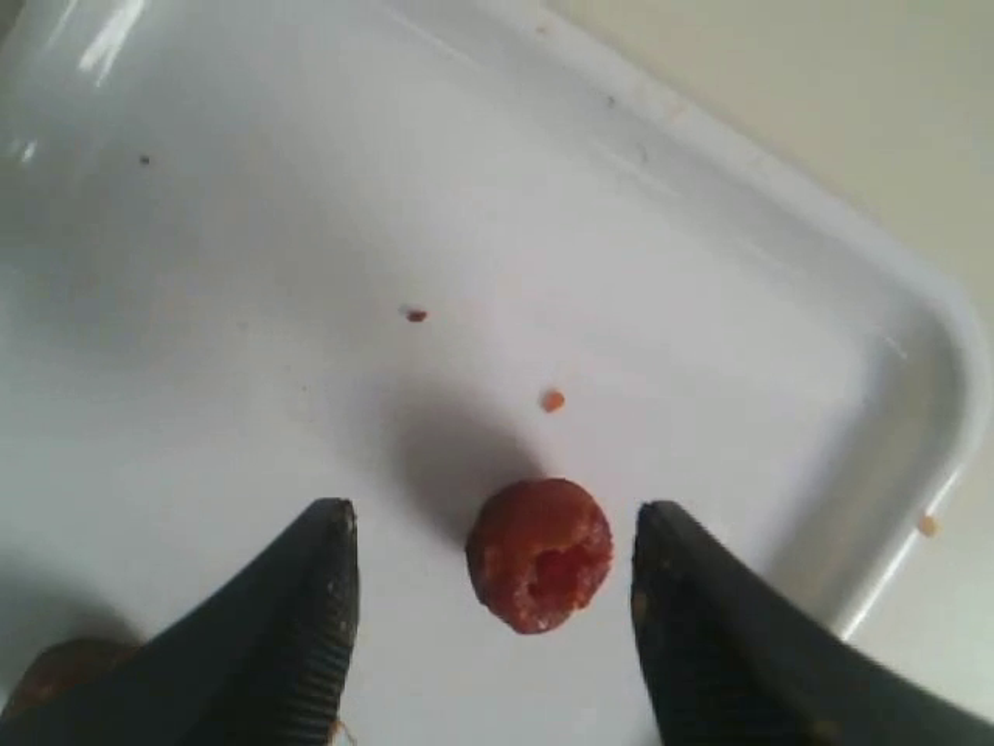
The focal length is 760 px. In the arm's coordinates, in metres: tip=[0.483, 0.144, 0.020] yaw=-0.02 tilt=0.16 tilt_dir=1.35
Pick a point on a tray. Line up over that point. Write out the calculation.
Tray: pixel (246, 179)
Spot straight below the gripper: (483, 463)
Error right in the image ≈ -0.046 m
Error up in the image ≈ 0.055 m
Image right, in the arm's axes = (cos(yaw), sin(yaw)) = (cos(-0.02), sin(-0.02)) = (1.000, -0.020)
Image up, in the arm's axes = (-sin(yaw), cos(yaw)) = (0.020, 1.000)
Move = error right × image right + error up × image up = -0.046 × (1.000, -0.020) + 0.055 × (0.020, 1.000) = (-0.045, 0.056) m
New position = tip + move = (0.483, 0.144) + (-0.045, 0.056) = (0.438, 0.200) m
Length of the move = √((-0.045)² + 0.056²) = 0.072 m
Already lined up (within 0.02 m)? 0.072 ≥ 0.02, so no
